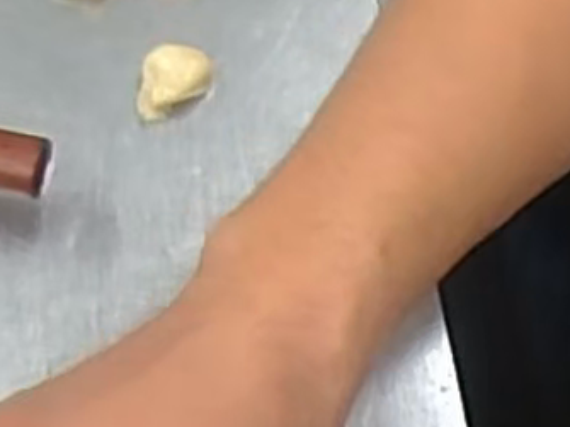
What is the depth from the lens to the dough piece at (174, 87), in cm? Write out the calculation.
Edge pixels: (165, 43), (164, 118)
True span across the line of sight ≈ 2.8 cm
Span in the image = √((165 − 164)² + (118 − 43)²) = 75 px
Focal length ≈ 1200 px
Depth = focal length × true span ÷ span in the image = 1200 × 2.8 ÷ 75 = 44.8 cm
